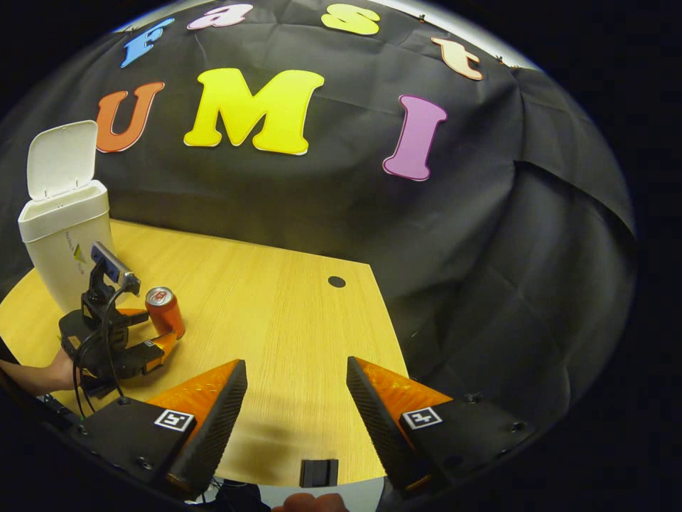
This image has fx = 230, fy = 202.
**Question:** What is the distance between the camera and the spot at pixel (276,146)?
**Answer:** 521 mm.

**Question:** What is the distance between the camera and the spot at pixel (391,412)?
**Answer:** 78 mm.

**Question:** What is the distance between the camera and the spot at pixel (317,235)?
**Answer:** 697 mm.

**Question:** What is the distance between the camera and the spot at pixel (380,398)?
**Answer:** 92 mm.

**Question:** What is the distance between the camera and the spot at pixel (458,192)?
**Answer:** 644 mm.

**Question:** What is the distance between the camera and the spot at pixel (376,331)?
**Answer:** 531 mm.

